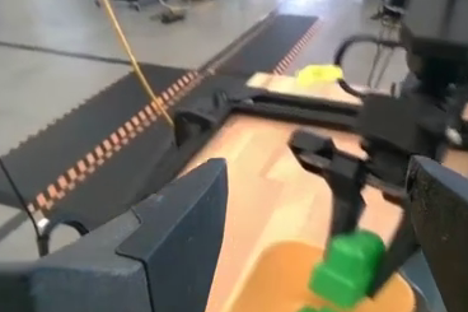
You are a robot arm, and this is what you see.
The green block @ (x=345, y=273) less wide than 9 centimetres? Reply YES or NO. YES
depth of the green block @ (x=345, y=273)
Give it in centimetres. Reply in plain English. Along the camera's viewing axis, the green block @ (x=345, y=273) is 28.2 centimetres out.
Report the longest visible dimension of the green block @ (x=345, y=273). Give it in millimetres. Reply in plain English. End to end, the green block @ (x=345, y=273) spans about 55 millimetres.
